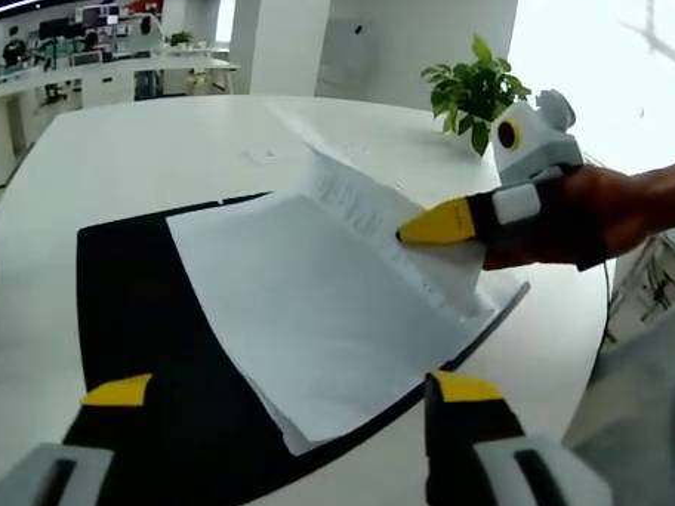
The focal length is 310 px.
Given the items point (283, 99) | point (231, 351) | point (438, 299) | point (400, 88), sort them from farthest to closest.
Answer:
point (400, 88) → point (283, 99) → point (438, 299) → point (231, 351)

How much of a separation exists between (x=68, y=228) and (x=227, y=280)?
217 millimetres

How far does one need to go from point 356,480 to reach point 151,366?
162 millimetres

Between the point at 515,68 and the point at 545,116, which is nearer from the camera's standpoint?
the point at 545,116

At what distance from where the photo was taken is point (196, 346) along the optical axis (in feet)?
0.69

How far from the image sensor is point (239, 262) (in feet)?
0.96

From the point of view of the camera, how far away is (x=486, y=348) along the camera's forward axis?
277 mm

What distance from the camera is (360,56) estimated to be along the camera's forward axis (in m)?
2.90

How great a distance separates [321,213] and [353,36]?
3396 mm

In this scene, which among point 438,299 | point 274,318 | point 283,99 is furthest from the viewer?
point 283,99

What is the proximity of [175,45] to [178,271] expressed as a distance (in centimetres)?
573.4

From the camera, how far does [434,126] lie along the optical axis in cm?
118.2

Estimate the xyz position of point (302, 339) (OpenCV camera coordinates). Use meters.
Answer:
(-0.026, 0.068, 0.239)

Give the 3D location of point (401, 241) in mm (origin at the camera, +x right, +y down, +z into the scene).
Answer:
(42, -7, 199)

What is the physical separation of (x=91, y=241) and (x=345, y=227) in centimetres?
29.8

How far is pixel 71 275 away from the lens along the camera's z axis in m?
0.22

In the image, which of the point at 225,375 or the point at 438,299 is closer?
the point at 225,375

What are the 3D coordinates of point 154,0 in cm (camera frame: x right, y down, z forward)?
(-374.9, -553.2, 421.7)

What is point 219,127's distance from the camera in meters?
0.62

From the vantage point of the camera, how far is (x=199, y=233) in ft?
1.04

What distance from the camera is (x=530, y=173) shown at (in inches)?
8.38

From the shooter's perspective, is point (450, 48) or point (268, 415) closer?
point (268, 415)

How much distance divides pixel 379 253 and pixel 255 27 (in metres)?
2.76
